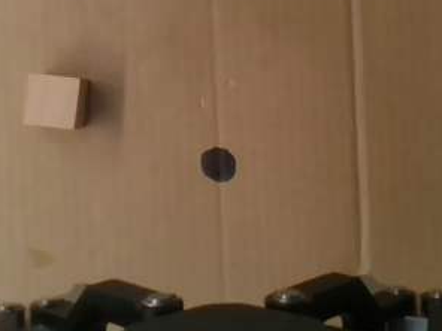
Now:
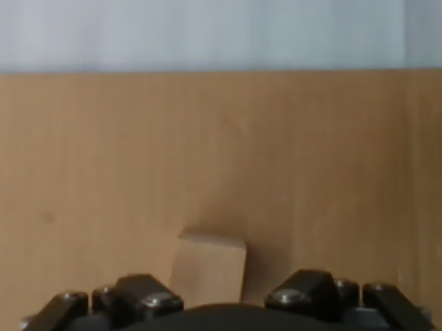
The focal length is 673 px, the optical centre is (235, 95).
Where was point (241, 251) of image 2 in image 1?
[76, 79]
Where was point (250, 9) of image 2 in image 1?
out of view
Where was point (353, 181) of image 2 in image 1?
[169, 36]
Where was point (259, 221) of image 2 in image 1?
[100, 66]
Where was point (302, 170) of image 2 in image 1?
[131, 29]
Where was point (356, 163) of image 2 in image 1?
[171, 22]
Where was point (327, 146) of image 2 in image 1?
[150, 11]
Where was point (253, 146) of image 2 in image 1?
[94, 12]
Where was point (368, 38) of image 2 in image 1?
out of view
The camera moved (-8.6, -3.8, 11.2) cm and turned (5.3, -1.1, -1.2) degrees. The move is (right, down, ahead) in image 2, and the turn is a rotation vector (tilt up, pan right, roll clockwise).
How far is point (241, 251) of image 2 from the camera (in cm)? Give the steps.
Match in image 1: (76, 79)
Lens distortion: small
Corrected for the turn = (76, 79) rotated by (-5.3, 1.1, 1.2) degrees = (89, 138)
Parallax in x = 89 - 241 = -152 px
Pixels from centre = 89 - 235 = -146 px
Depth = (focal length * move right - pixels from centre * move ahead) / parallax = (673 * (-8.6) - (-146) * 11.2) / (-152) = (-5787.8 - (-1635.2)) / (-152) = -4152.6 / (-152) = 27.3 cm
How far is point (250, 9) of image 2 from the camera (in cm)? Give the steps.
Match in image 1: out of view, so can't triangulate
Depth: about 31.9 cm
